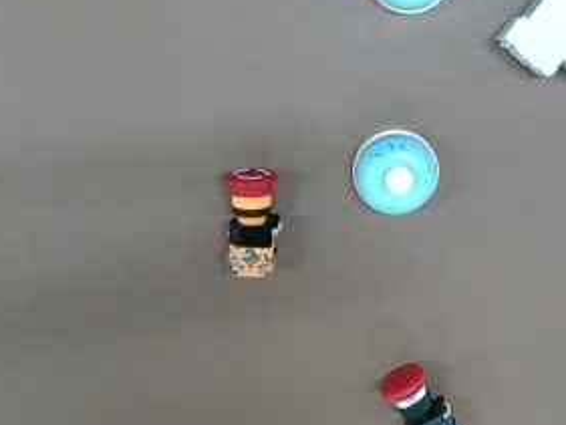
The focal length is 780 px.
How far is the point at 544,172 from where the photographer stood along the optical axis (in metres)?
0.58

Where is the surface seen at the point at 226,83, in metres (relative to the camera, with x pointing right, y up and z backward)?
(-0.041, 0.096, -0.586)

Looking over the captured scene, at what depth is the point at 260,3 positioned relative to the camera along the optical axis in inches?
22.51

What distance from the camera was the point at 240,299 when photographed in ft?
2.04

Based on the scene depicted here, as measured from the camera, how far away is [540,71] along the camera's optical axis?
0.53 meters

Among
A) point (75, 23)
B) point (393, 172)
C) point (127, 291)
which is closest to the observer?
point (393, 172)

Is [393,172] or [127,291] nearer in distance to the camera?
[393,172]

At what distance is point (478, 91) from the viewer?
1.871 feet

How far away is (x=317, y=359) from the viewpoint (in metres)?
0.62

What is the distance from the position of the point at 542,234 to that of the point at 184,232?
0.28 m

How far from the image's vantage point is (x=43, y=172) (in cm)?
61.3

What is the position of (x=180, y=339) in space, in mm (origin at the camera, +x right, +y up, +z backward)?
(-81, -101, -631)

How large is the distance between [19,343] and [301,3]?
13.79 inches

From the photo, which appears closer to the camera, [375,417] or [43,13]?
[43,13]

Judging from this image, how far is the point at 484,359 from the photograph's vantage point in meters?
0.61

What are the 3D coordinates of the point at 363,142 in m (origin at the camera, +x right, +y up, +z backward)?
(0.061, 0.053, -0.585)

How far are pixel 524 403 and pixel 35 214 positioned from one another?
41.6 cm

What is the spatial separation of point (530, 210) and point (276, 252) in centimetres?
19.8

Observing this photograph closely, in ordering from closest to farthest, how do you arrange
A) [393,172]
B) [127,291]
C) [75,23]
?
[393,172] → [75,23] → [127,291]

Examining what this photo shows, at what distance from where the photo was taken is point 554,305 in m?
0.60

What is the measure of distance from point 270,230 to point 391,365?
151 mm

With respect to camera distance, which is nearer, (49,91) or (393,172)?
(393,172)

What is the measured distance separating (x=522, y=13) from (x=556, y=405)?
1.023 feet
